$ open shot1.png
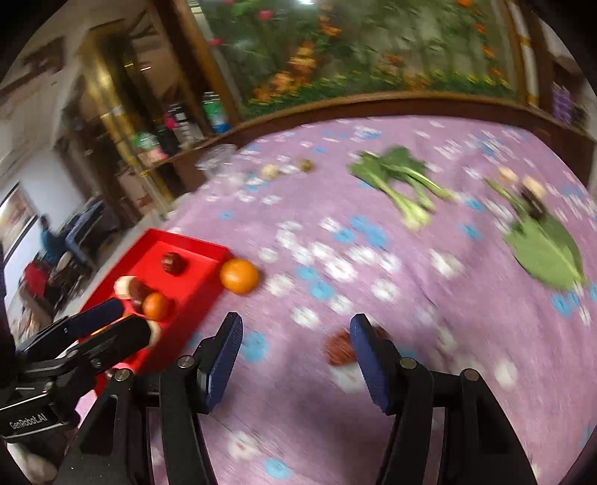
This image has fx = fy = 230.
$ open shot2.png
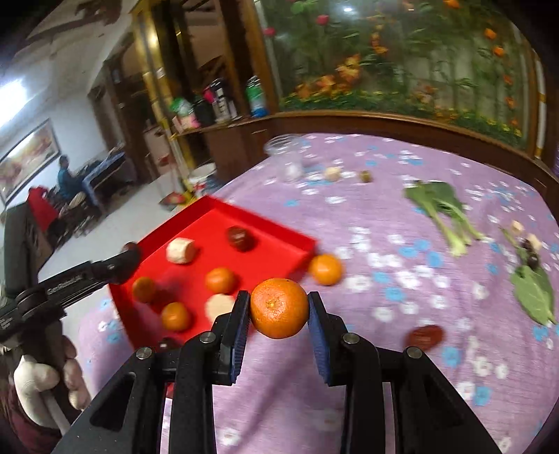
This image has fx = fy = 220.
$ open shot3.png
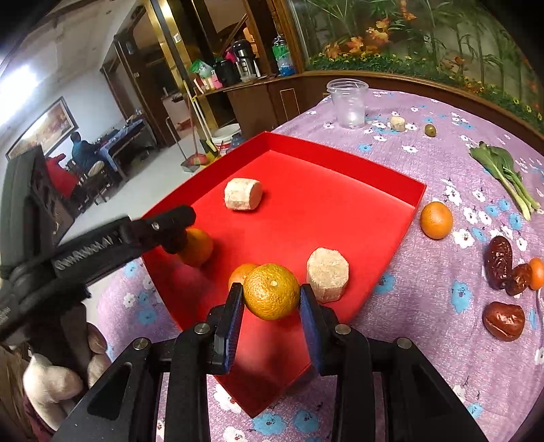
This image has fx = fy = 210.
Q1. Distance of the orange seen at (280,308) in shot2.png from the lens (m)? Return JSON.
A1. {"value_m": 0.102}

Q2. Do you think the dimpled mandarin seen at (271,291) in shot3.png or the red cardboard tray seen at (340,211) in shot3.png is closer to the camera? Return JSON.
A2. {"value": "dimpled mandarin"}

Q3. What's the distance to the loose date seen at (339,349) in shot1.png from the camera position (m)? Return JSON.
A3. {"value_m": 0.139}

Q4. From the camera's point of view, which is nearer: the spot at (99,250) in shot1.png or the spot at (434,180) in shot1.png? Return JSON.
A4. {"value": "spot at (434,180) in shot1.png"}

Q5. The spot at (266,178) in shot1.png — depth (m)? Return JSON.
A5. {"value_m": 0.404}

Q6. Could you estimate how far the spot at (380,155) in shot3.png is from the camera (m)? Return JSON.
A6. {"value_m": 0.252}

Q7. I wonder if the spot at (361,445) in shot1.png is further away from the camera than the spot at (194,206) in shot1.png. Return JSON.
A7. {"value": false}

